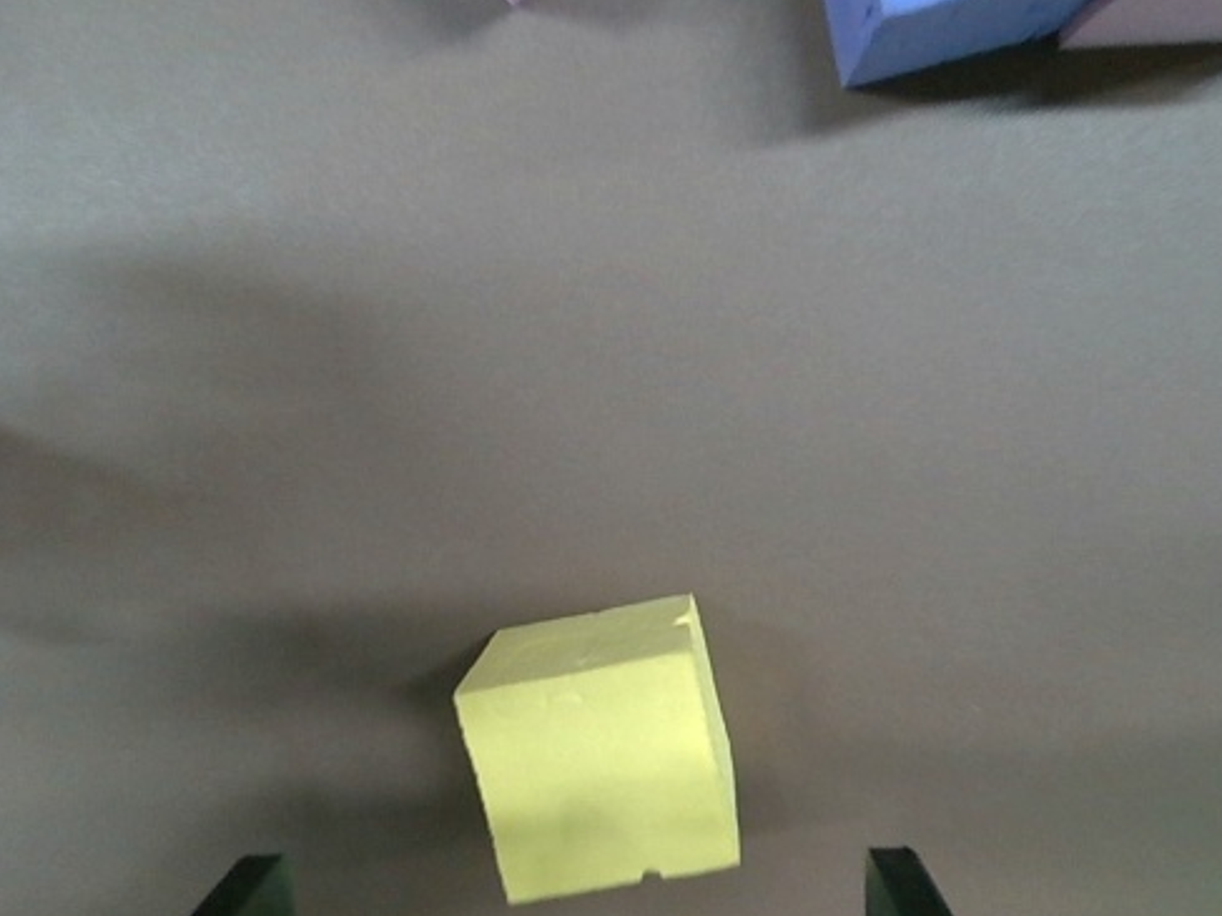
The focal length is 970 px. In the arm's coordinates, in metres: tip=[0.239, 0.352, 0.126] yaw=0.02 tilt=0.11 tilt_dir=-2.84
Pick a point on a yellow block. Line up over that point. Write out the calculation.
Yellow block: at (600, 746)
Where the gripper would land: (630, 712)
Offset right in the image ≈ -0.007 m
Offset up in the image ≈ -0.009 m
Image right, in the arm's axes = (cos(yaw), sin(yaw)) = (cos(0.02), sin(0.02)) = (1.000, 0.020)
Image up, in the arm's axes = (-sin(yaw), cos(yaw)) = (-0.020, 1.000)
Move = offset right × image right + offset up × image up = -0.007 × (1.000, 0.020) + (-0.009) × (-0.020, 1.000) = (-0.007, -0.009) m
New position = tip + move = (0.239, 0.352) + (-0.007, -0.009) = (0.232, 0.343) m
Length of the move = √((-0.007)² + (-0.009)²) = 0.011 m
Lined up before the move (within 0.02 m)? 0.011 < 0.02, so yes
